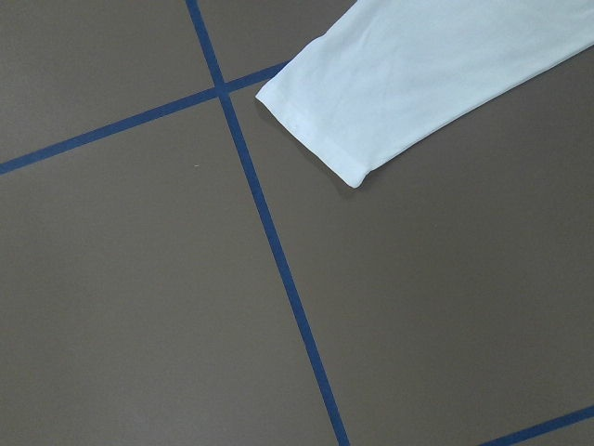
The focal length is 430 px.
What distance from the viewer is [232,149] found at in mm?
406

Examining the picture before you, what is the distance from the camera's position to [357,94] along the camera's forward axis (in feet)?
1.32

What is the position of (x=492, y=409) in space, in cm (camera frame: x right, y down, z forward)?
(18.1, 17.1, 40.0)

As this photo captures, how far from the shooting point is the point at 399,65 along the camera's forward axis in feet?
1.32

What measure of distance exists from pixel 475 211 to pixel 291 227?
0.17 metres

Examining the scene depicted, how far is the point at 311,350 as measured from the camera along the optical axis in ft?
1.33

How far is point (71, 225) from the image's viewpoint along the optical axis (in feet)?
1.34

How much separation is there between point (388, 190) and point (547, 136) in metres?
0.15

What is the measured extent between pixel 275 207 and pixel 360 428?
0.726 ft

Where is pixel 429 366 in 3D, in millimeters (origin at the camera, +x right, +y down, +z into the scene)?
(122, 131, 401)

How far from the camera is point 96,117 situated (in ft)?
1.34

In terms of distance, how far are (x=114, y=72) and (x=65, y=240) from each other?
0.545ft

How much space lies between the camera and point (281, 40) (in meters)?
0.41

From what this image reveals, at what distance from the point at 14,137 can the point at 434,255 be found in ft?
1.36

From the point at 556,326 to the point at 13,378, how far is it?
515 millimetres

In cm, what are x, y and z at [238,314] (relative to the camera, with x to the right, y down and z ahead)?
(-5.6, 8.4, 40.6)

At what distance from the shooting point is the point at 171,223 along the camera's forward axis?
40.7 centimetres

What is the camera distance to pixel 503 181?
40.1 cm
